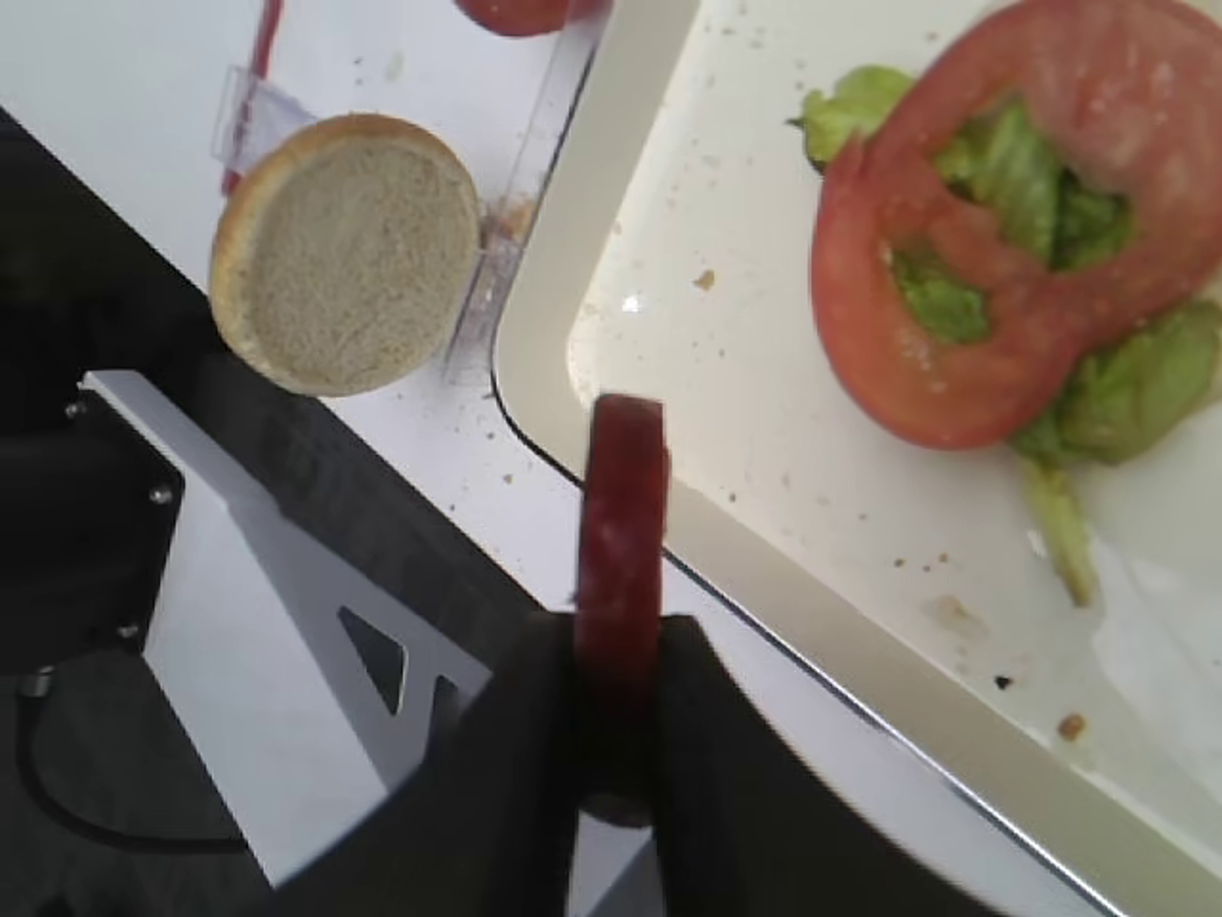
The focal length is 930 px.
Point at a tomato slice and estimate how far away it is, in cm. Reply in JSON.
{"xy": [1117, 77], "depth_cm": 17.2}
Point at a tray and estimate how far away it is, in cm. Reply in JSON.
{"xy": [884, 554], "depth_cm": 23.6}
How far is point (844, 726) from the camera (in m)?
0.25
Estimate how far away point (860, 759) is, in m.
0.25
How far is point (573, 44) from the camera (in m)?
0.25
